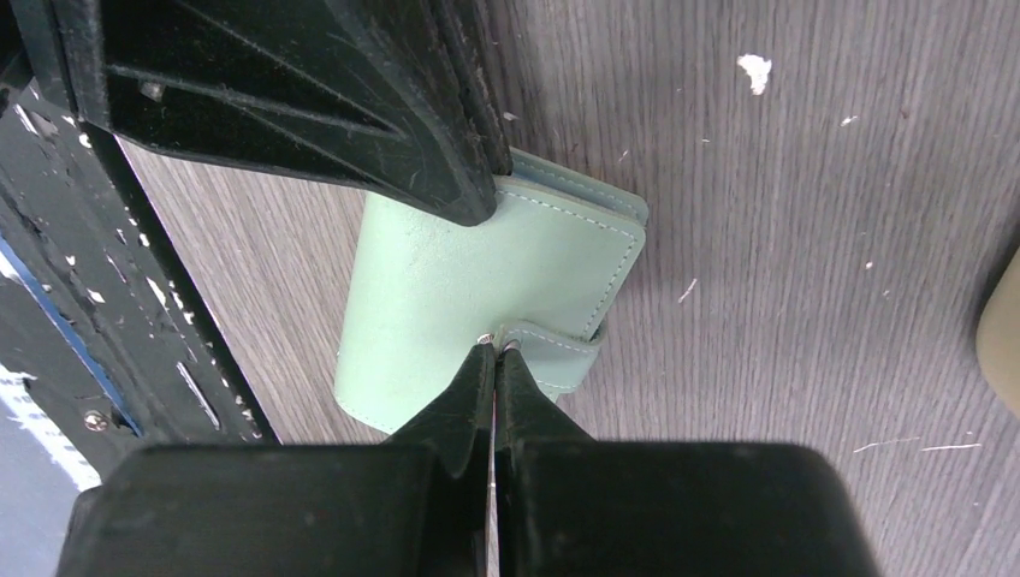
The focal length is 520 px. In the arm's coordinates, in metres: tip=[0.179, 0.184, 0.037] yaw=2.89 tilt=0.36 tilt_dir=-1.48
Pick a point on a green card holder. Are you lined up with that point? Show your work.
Green card holder: at (515, 279)
Going straight down, the gripper lands at: (506, 302)
Offset right in the image ≈ 0.006 m
Offset up in the image ≈ 0.022 m
Image right, in the arm's axes = (cos(yaw), sin(yaw)) = (cos(2.89), sin(2.89)) = (-0.969, 0.249)
Image up, in the arm's axes = (-sin(yaw), cos(yaw)) = (-0.249, -0.969)
Move = offset right × image right + offset up × image up = 0.006 × (-0.969, 0.249) + 0.022 × (-0.249, -0.969) = (-0.011, -0.020) m
Goal = tip + move = (0.179, 0.184) + (-0.011, -0.020) = (0.168, 0.164) m
Length of the move = √((-0.011)² + (-0.020)²) = 0.023 m
Lined up (within 0.02 m)? 0.023 ≥ 0.02, so no
